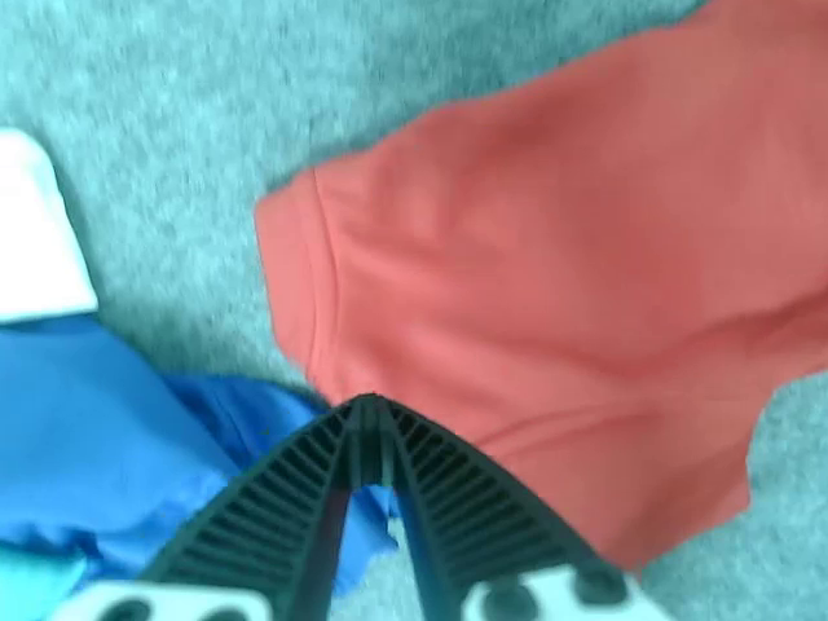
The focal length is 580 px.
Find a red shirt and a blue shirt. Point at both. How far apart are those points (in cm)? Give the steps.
Red shirt: at (556, 259), depth ~ 22.4 cm
Blue shirt: at (91, 441), depth ~ 19.0 cm
Difference in the image plane ~ 17.1 cm
Depth difference = 22.4 - 19.0 = 3.4 cm
Distance = sqrt(difference in the image plane**2 + depth difference**2) = sqrt(17.1**2 + 3.4**2) = 17.4 cm
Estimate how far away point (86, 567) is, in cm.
24.2
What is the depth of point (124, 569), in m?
0.243
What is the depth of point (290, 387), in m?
0.239
